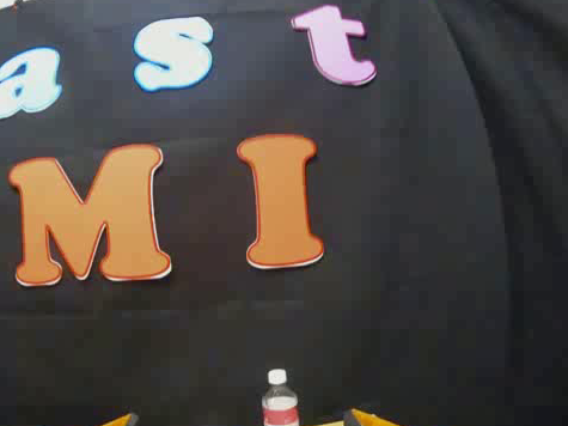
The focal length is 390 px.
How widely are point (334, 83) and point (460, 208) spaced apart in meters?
0.42

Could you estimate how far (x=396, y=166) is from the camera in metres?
0.84

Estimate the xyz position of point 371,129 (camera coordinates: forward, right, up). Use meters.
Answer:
(0.844, 0.196, 0.214)

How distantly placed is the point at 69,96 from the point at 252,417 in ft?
2.95

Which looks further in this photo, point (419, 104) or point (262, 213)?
point (419, 104)

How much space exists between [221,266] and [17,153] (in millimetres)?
548

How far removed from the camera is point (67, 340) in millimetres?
669

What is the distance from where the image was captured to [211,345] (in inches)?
28.01

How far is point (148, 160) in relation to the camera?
754 mm

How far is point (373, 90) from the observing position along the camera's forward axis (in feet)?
2.84

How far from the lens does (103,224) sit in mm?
720

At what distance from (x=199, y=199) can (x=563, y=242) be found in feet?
2.76

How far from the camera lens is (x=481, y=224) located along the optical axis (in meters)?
0.81

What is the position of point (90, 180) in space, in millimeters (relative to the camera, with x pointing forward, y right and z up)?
(734, -393, 87)

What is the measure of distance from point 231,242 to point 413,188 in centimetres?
41.3

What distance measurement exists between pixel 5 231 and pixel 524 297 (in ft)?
3.79

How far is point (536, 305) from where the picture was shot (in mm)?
734

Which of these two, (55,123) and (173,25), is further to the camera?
(173,25)

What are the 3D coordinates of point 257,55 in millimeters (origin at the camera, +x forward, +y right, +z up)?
(835, -49, 417)

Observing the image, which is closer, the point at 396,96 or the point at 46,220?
the point at 46,220

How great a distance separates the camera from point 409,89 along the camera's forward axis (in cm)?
87.1
